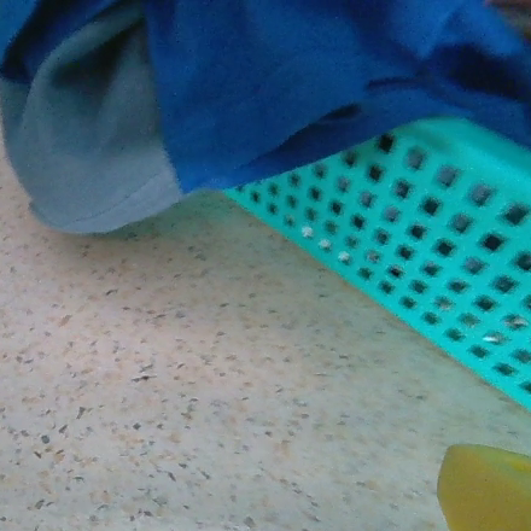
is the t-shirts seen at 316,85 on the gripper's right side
yes

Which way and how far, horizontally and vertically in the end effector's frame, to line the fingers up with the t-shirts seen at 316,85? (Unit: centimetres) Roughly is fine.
right by 3cm, up by 7cm

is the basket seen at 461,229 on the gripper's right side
yes

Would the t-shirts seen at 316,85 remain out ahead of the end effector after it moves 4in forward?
no

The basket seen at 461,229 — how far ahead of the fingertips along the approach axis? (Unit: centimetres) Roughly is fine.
approximately 8cm

